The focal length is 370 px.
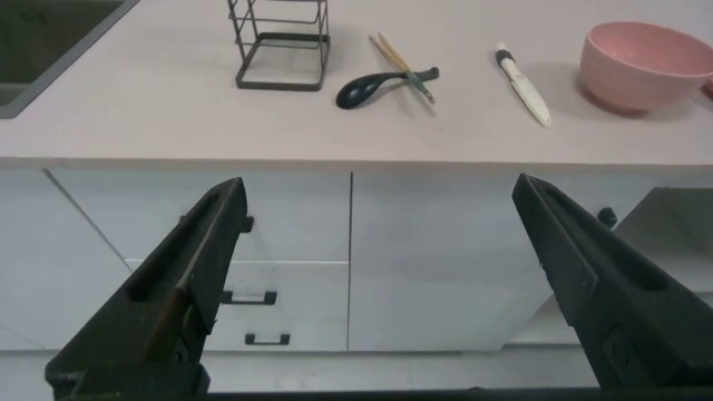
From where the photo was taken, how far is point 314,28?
0.610 m

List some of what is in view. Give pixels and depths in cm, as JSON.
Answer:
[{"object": "spoon", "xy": [357, 91], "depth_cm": 44.1}]

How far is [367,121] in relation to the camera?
43.0 cm

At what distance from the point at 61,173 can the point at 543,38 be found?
75.4 cm

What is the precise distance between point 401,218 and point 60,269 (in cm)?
54.6

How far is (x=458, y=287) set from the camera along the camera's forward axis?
66.3cm

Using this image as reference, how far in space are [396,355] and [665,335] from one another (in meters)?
1.019

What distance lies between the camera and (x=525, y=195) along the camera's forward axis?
12.0 centimetres

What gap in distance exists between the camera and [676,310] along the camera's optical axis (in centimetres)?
7.1

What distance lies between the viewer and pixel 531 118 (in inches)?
17.94

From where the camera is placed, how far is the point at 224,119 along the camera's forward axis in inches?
16.79

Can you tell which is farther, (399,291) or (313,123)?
(399,291)

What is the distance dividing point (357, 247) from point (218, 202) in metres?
0.447

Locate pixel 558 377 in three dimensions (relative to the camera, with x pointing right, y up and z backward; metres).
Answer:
(0.569, -0.471, -0.981)

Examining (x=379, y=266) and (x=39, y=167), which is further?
(x=379, y=266)

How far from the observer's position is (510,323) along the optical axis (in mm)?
819

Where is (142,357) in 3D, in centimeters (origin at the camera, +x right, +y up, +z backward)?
(-3.8, -2.7, -6.5)

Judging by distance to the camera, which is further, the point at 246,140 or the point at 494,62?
the point at 494,62
